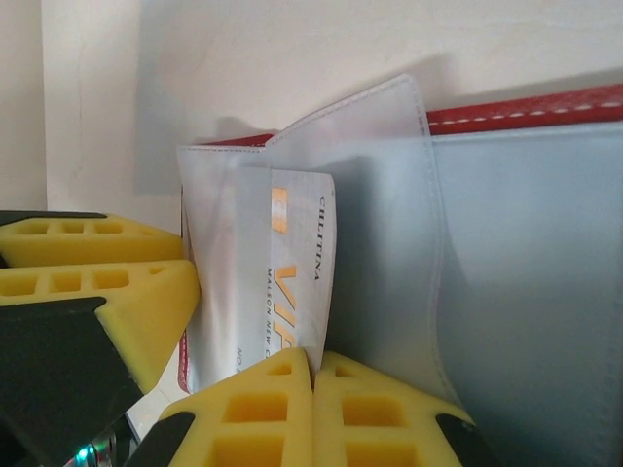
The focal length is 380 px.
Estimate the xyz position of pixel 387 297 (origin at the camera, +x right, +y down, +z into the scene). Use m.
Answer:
(0.017, 0.014, 0.083)

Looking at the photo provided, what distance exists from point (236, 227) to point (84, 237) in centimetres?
6.0

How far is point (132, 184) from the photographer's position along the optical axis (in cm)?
22.3

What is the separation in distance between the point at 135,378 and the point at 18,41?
1.710ft

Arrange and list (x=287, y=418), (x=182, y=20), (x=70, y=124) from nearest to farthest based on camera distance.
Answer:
(x=287, y=418) < (x=182, y=20) < (x=70, y=124)

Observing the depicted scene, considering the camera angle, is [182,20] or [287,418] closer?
[287,418]

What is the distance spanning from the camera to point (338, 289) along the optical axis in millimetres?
93

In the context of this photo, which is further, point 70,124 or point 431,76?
point 70,124

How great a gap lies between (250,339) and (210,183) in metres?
0.05

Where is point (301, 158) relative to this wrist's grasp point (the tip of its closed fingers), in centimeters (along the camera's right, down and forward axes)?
(-0.3, -5.2, 0.1)

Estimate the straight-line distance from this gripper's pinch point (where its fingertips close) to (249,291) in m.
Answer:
0.03

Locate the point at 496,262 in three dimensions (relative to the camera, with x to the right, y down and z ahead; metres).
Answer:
(0.034, 0.005, 0.068)

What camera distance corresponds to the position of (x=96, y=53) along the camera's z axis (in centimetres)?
26.6

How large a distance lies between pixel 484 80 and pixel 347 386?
0.205 feet

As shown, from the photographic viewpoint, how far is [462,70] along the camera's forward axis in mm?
73

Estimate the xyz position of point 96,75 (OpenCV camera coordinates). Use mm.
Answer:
(-152, -113, 270)

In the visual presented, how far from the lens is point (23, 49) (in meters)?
0.45

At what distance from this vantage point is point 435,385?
7.8cm

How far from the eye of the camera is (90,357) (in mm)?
104

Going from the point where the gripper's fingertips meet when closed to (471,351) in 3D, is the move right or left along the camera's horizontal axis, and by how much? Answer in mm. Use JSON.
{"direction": "right", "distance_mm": 29}

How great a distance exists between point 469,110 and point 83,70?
1.073 ft

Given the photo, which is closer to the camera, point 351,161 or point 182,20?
point 351,161

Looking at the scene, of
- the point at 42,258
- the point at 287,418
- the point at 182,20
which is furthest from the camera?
the point at 182,20

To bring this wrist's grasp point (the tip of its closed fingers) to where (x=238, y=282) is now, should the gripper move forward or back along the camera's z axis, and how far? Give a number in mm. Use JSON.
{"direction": "forward", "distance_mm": 23}

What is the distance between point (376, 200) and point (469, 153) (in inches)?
0.81

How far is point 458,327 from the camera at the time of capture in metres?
0.07

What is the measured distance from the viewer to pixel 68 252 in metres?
0.13
